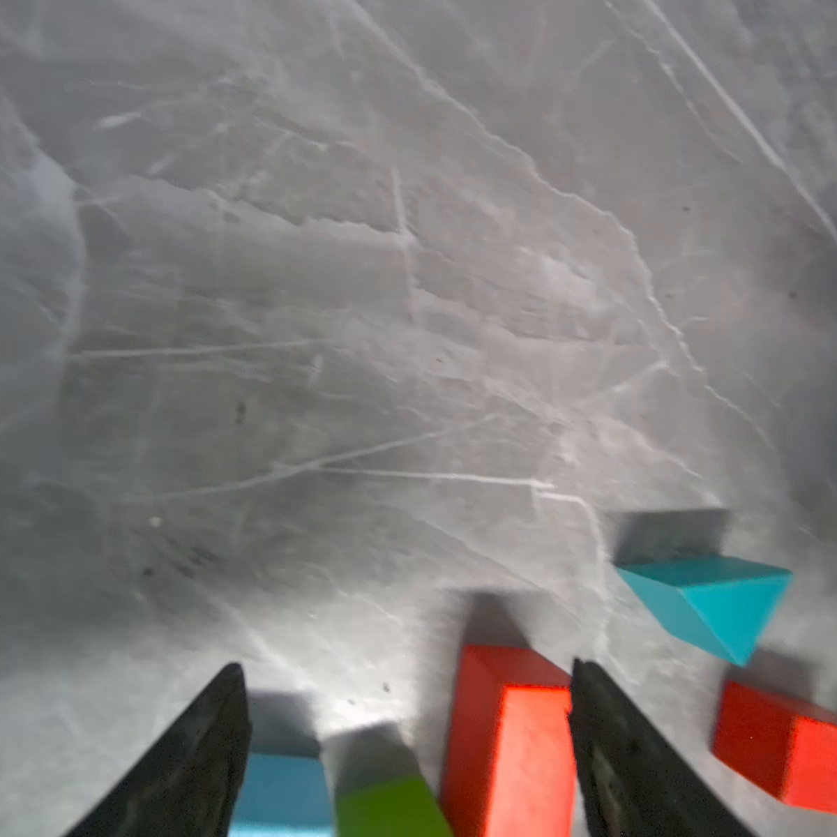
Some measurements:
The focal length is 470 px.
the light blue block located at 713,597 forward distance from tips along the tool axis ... 5.2 centimeters
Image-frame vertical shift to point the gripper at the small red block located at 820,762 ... Down
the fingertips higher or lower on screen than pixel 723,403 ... Lower
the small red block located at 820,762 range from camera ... 17.0 centimeters
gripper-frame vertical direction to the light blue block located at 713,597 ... Down
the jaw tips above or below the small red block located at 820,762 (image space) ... Above
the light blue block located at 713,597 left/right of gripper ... Right
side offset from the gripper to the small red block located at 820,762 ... 14.4 centimeters right
